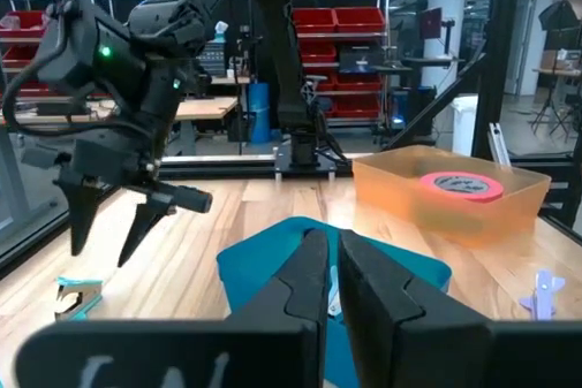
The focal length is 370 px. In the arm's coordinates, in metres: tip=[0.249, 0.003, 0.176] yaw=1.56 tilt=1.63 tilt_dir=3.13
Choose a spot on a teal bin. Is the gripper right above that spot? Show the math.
Teal bin: at (252, 259)
Spot straight below the gripper: below the picture
Offset right in the picture: about -0.061 m
Offset up in the picture: about 0.239 m
Picture right, in the arm's axes = (cos(yaw), sin(yaw)) = (cos(1.56), sin(1.56)) = (0.011, 1.000)
Picture up, in the arm's axes = (-sin(yaw), cos(yaw)) = (-1.000, 0.011)
Move = offset right * picture right + offset up * picture up = -0.061 * (0.011, 1.000) + 0.239 * (-1.000, 0.011) = (-0.240, -0.058) m
New position = tip + move = (0.249, 0.003) + (-0.240, -0.058) = (0.009, -0.055) m
Distance to move = sqrt((-0.240)^2 + (-0.058)^2) = 0.247 m
Lined up (within 0.02 m)? 0.247 >= 0.02, so no
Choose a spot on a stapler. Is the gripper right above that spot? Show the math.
Stapler: at (81, 291)
Spot straight below the gripper: below the picture
Offset right in the picture: about -0.236 m
Offset up in the picture: about 0.229 m
Picture right, in the arm's axes = (cos(yaw), sin(yaw)) = (cos(1.56), sin(1.56)) = (0.011, 1.000)
Picture up, in the arm's axes = (-sin(yaw), cos(yaw)) = (-1.000, 0.011)
Move = offset right * picture right + offset up * picture up = -0.236 * (0.011, 1.000) + 0.229 * (-1.000, 0.011) = (-0.232, -0.233) m
New position = tip + move = (0.249, 0.003) + (-0.232, -0.233) = (0.017, -0.230) m
Distance to move = sqrt((-0.232)^2 + (-0.233)^2) = 0.329 m
Lined up (within 0.02 m)? 0.329 >= 0.02, so no
